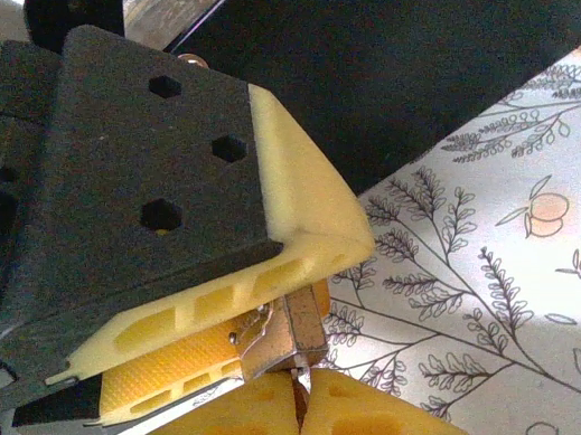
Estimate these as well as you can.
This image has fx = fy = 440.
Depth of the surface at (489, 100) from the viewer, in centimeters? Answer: About 14.5 cm.
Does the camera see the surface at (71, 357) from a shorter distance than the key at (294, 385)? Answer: Yes.
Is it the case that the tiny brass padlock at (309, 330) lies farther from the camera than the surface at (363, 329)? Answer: No.
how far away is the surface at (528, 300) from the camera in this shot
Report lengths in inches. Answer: Depth: 4.3 in.
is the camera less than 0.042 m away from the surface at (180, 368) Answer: No.
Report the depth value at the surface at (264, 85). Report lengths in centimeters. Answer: Around 12.7 cm.
